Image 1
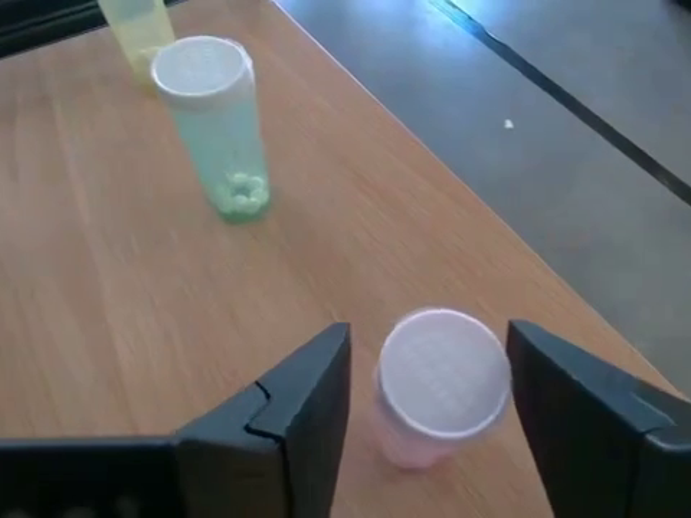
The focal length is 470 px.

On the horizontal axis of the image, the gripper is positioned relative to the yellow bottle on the right.
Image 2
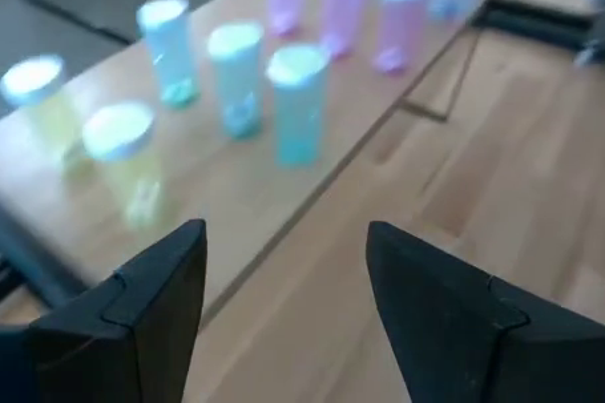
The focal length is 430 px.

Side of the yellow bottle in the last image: left.
